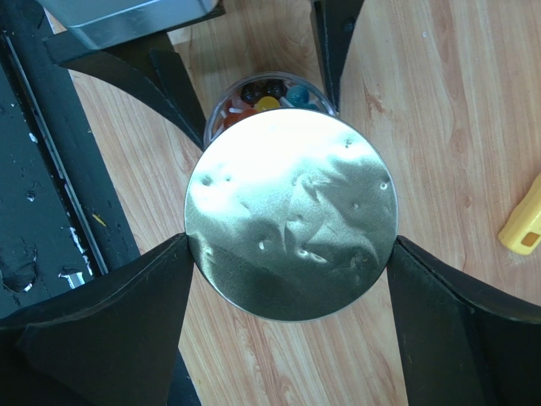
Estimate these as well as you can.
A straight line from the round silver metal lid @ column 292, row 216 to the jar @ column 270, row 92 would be 0.10m long.
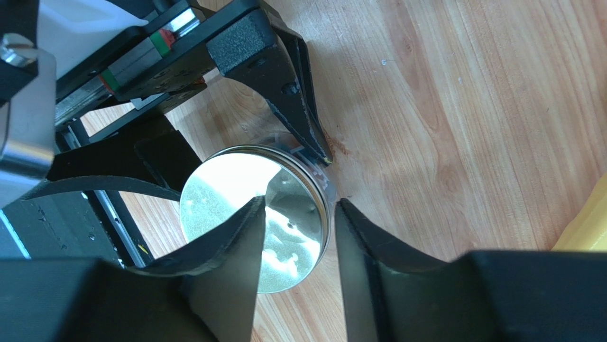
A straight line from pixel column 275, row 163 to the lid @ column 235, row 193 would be 0.03m long.
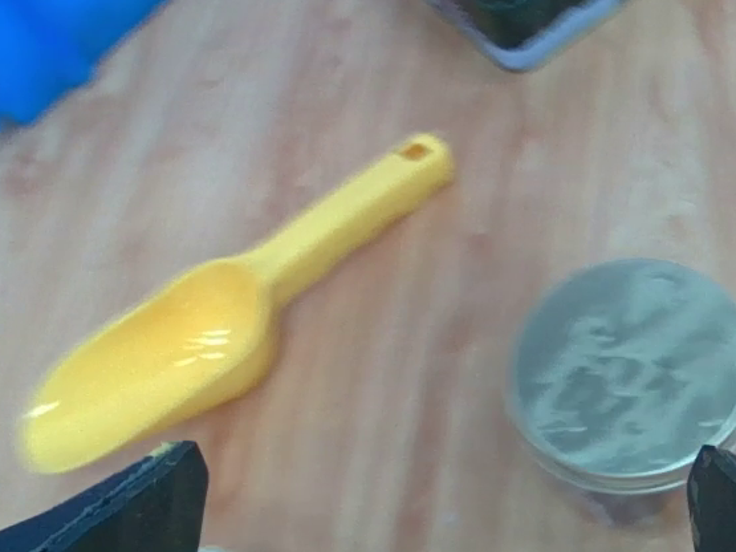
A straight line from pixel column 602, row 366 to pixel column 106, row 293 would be 0.29m long.
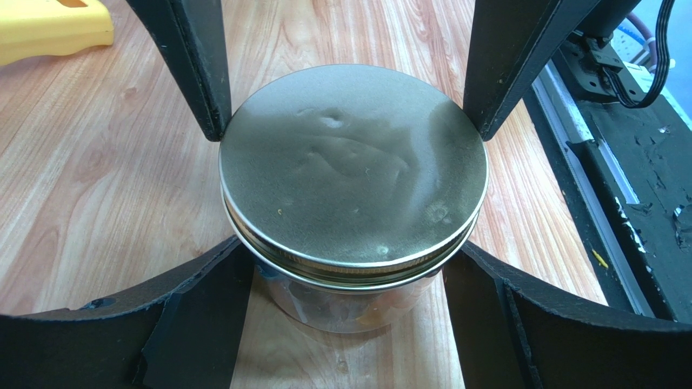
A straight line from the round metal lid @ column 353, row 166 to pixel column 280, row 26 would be 0.19m long.
